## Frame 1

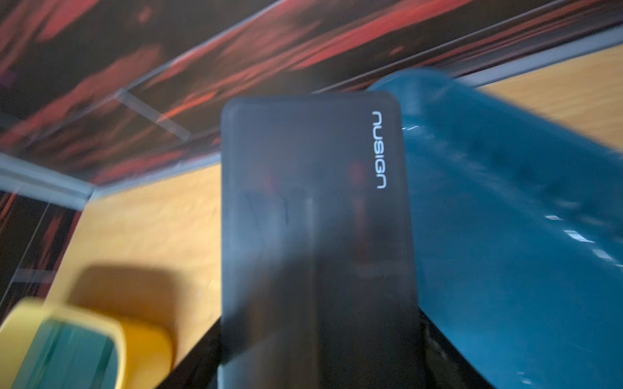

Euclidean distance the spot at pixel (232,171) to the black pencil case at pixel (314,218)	3.3 centimetres
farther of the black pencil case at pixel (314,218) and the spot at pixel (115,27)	the spot at pixel (115,27)
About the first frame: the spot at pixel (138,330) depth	28.1 centimetres
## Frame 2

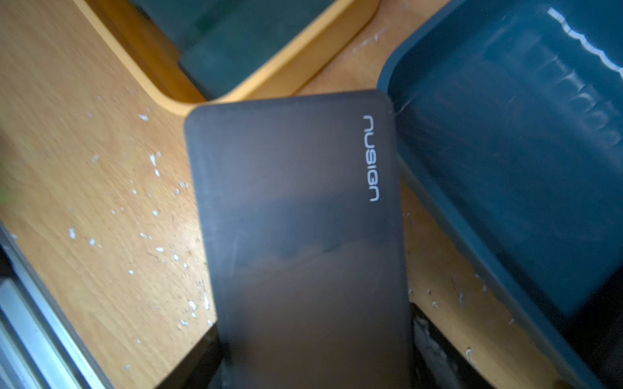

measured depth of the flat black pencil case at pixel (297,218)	7.2 centimetres
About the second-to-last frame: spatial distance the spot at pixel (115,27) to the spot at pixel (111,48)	3.0 centimetres
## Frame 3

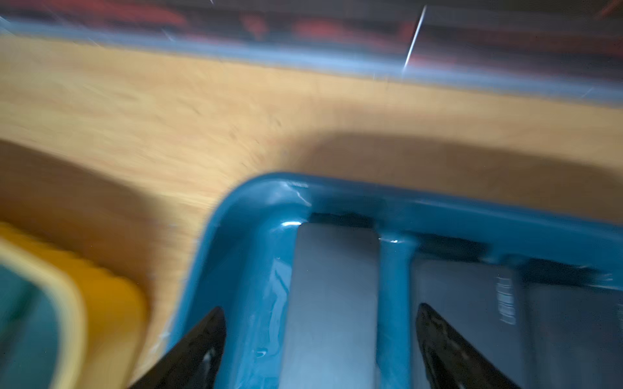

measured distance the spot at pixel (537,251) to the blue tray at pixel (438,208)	9.6 centimetres
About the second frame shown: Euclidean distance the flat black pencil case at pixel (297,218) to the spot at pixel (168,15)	27.1 centimetres
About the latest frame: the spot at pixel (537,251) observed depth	16.0 centimetres
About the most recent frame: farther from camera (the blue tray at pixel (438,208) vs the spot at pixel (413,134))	the spot at pixel (413,134)
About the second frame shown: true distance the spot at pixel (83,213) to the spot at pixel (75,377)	14.7 centimetres
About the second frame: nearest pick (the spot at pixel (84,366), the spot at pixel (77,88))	the spot at pixel (84,366)
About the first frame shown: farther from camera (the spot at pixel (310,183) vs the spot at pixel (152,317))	the spot at pixel (152,317)
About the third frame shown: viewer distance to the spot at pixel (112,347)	16.3 centimetres
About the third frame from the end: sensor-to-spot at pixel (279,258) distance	7.2 centimetres
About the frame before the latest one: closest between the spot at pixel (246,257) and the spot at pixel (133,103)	the spot at pixel (246,257)
